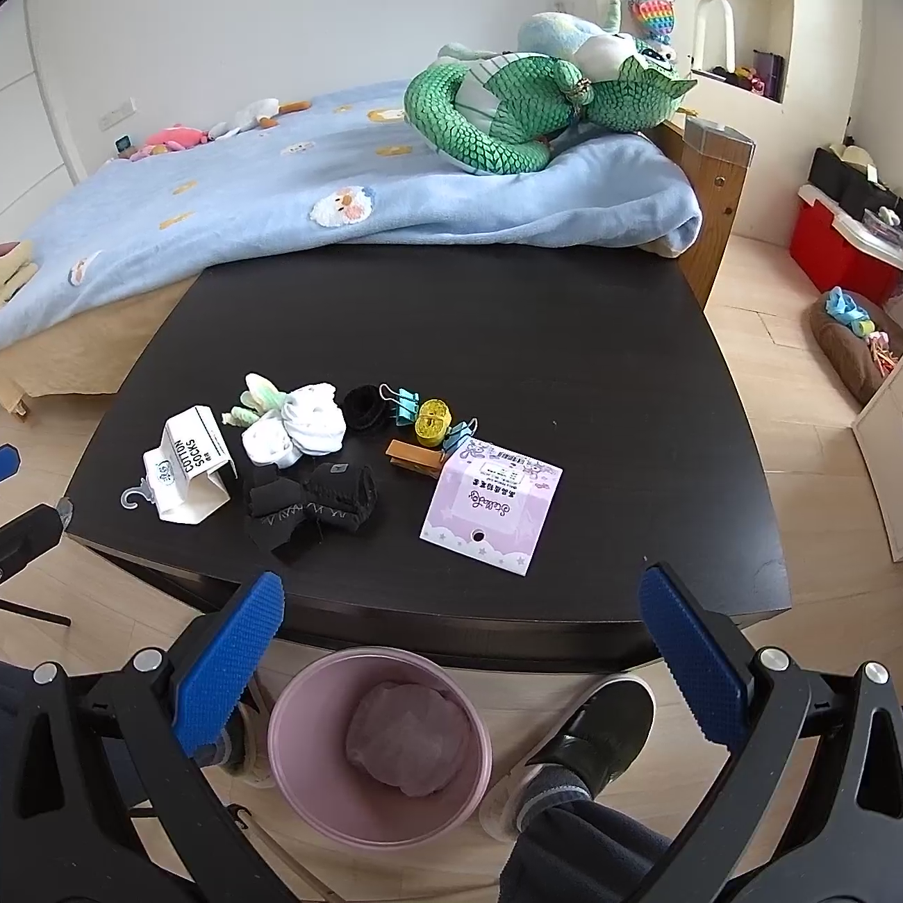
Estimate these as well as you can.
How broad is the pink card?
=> Approx. 64 mm.
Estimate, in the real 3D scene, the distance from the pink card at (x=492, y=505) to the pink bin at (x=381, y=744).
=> Approx. 417 mm.
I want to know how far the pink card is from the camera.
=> Approx. 233 mm.
